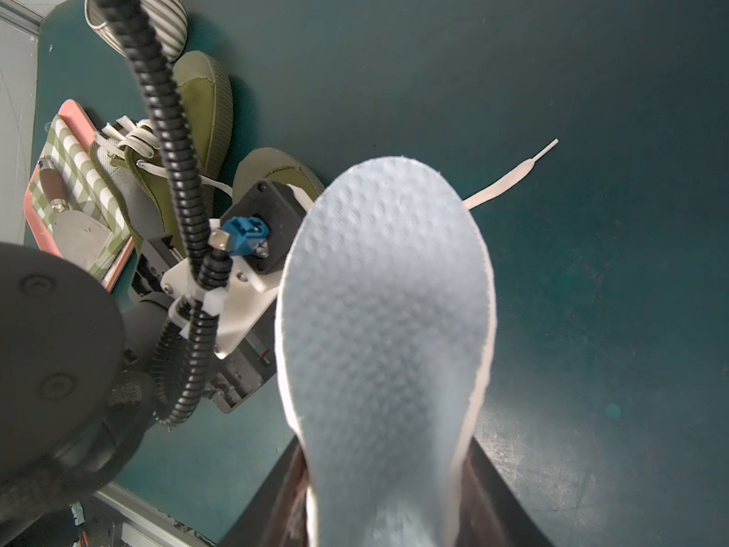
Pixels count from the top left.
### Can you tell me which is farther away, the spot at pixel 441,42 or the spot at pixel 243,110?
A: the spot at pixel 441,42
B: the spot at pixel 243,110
B

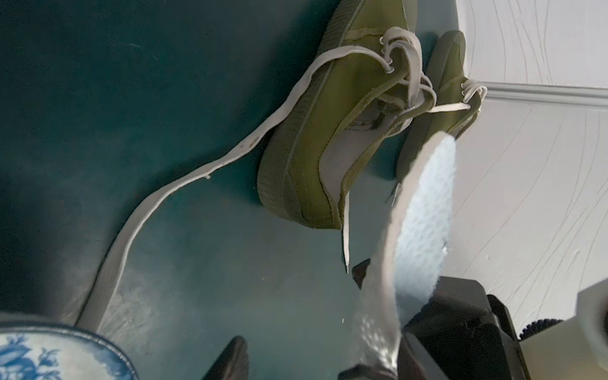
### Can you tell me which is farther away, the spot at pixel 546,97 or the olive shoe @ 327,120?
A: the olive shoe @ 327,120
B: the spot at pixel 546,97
B

